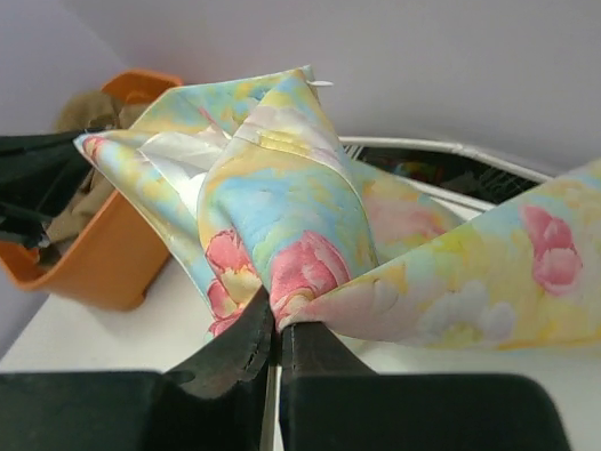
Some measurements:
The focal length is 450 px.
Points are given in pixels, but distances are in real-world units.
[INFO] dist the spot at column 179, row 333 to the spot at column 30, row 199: 35.0 cm.
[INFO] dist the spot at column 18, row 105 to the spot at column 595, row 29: 82.4 cm.
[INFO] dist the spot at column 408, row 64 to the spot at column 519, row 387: 45.7 cm.
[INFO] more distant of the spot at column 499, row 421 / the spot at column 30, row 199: The spot at column 30, row 199.
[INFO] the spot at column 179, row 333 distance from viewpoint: 63.3 cm.
